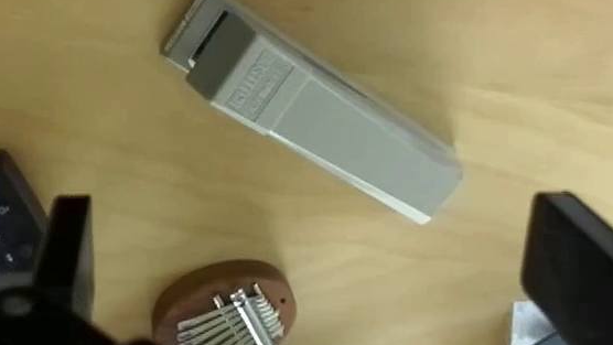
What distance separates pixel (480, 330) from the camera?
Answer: 43.7 centimetres
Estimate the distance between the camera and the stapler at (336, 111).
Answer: 32.2 centimetres
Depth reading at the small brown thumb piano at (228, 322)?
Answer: 37.9 centimetres
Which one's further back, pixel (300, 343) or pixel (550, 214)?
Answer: Pixel (300, 343)
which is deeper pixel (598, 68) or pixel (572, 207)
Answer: Pixel (598, 68)
